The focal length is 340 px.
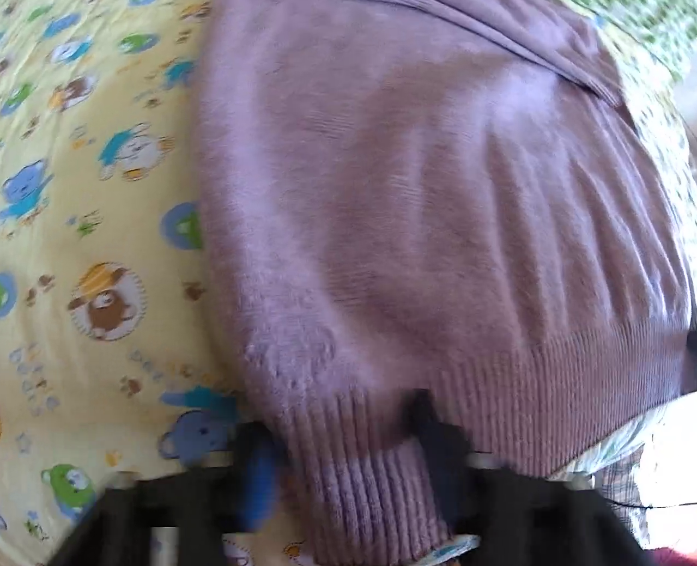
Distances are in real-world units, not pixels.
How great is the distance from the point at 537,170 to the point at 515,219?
0.056 meters

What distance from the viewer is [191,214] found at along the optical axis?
0.120 metres

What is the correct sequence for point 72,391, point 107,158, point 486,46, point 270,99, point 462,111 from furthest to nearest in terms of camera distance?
point 486,46, point 462,111, point 270,99, point 107,158, point 72,391

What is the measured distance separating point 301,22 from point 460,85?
112 mm

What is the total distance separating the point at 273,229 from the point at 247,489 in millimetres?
89

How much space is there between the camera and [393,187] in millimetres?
144

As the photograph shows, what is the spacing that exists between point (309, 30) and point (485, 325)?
0.202 meters

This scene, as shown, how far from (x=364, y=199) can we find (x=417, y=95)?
0.288ft

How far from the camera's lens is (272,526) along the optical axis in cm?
9.5

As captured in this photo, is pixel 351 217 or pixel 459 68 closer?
pixel 351 217

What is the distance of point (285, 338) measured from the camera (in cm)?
10.5

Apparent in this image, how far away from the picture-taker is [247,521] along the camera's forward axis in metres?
0.061

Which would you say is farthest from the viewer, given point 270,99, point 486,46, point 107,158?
point 486,46

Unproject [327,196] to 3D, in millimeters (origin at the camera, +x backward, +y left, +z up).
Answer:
(-140, 9, 37)

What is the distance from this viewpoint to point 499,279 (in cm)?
14.2

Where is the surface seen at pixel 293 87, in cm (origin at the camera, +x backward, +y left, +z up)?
(-15.5, 2.9, 10.4)

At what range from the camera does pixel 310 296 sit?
11.7cm

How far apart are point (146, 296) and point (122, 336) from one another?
1.7 centimetres

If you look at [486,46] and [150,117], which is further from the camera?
[486,46]

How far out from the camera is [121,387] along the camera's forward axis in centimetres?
9.5

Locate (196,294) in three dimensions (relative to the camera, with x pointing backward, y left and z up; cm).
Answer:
(-11.2, 5.4, -0.3)

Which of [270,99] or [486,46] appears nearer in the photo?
[270,99]

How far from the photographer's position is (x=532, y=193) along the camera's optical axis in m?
0.171
